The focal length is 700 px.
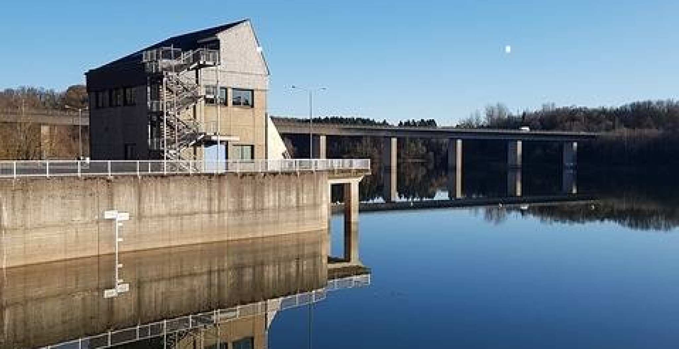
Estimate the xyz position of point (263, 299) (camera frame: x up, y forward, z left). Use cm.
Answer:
(-529, 2947, 321)

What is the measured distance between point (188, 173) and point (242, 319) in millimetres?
17434

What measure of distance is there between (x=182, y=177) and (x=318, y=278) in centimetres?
1123

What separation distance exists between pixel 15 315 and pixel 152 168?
52.6ft

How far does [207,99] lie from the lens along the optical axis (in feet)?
166

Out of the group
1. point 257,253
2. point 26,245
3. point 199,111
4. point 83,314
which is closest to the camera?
point 83,314

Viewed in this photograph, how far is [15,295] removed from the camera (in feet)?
94.1

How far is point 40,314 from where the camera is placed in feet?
86.0

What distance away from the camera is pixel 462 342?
23.3 meters

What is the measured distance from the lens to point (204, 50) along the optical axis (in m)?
48.3

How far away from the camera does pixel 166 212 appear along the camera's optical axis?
39.7 m

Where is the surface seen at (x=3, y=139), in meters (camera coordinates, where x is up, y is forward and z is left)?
(3.65, 72.06, 34.75)

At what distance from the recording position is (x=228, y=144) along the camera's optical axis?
51.7m

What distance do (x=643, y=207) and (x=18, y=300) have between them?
219ft

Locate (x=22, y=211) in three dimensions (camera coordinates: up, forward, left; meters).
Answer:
(-1.77, 33.12, 15.08)

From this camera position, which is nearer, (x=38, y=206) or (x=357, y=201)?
(x=38, y=206)

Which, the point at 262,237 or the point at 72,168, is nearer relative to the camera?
the point at 72,168

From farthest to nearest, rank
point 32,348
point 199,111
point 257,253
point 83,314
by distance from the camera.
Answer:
1. point 199,111
2. point 257,253
3. point 83,314
4. point 32,348

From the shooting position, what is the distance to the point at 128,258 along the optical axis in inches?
1447

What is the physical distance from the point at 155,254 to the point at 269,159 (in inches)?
704

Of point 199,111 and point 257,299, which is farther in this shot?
point 199,111

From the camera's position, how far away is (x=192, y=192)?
135 feet

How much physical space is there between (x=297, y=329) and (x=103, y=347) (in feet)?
21.7
